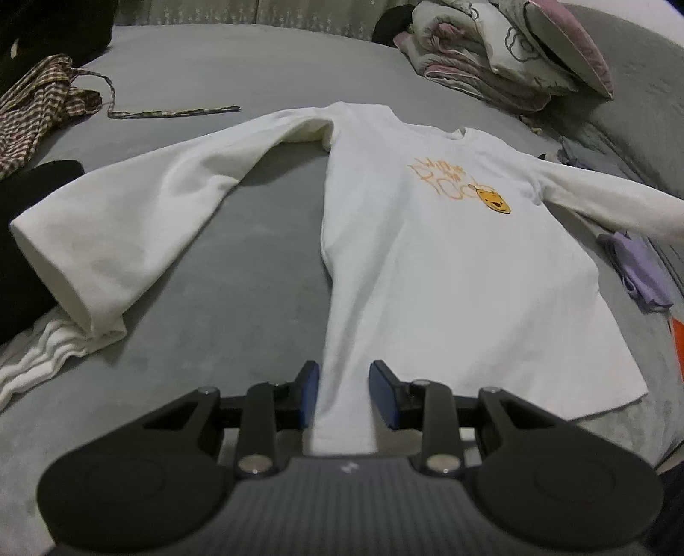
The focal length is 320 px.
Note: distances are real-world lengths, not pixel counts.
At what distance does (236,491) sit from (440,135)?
484mm

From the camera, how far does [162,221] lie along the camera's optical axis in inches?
7.71

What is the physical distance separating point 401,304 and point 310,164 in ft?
0.597

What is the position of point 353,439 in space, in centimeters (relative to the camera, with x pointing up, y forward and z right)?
(-7.0, 14.8, 0.2)

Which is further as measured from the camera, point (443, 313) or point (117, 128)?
point (117, 128)

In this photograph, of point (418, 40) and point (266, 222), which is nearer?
point (266, 222)

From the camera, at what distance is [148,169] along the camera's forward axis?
200mm

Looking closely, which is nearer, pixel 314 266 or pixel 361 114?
pixel 314 266

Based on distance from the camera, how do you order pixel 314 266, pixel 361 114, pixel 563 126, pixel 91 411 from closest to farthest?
pixel 91 411 → pixel 314 266 → pixel 361 114 → pixel 563 126

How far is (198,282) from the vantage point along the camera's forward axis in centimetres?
18.7

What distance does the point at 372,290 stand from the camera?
7.98 inches

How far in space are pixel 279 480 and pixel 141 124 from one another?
41.4cm

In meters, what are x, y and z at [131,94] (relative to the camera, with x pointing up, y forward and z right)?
(0.318, 0.337, -0.340)

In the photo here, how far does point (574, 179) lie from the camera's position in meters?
0.378

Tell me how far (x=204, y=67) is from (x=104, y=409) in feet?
2.034

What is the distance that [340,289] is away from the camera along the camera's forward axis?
0.640 ft

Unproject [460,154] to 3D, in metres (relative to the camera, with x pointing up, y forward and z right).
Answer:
(0.197, 0.389, 0.152)

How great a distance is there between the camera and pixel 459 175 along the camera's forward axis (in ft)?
1.133

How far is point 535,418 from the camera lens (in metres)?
0.078

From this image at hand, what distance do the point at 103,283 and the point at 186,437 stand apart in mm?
120

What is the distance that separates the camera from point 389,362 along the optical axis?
0.577 feet

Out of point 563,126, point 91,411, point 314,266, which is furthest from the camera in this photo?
point 563,126

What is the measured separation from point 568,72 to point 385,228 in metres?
1.043
